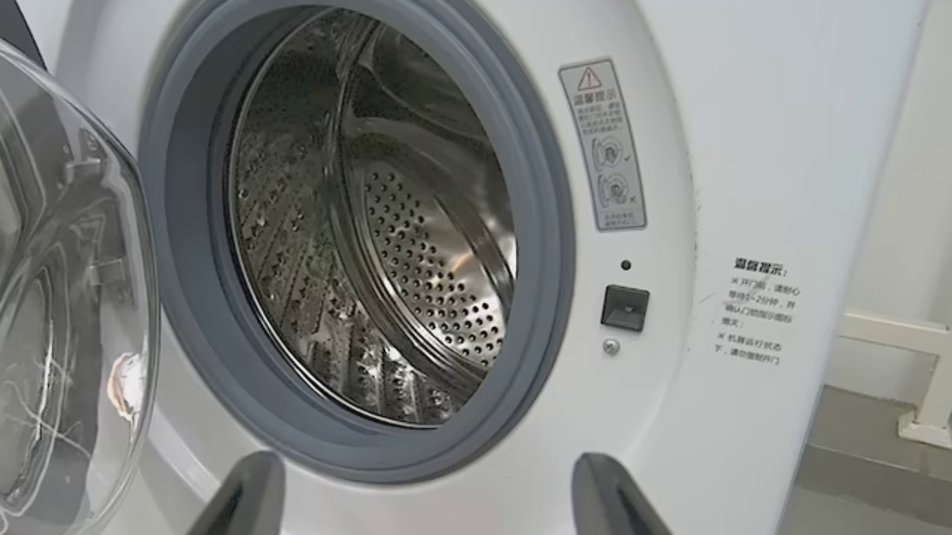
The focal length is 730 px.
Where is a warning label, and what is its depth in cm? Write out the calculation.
Position in the image: (594, 94)
Edges: (586, 63), (625, 227)
Span in the image = √((625 - 586)² + (227 - 63)²) = 169 px
Real span ≈ 8.1 cm
Depth = focal length · real span / span in the image = 730 · 8.1 / 169 = 35.0 cm
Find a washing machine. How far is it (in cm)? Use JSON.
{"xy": [336, 158], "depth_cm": 77.5}
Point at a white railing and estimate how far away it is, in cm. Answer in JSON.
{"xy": [951, 339], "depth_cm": 98.7}
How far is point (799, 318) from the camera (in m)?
0.319
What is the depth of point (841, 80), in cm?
28.3
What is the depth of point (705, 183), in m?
0.321
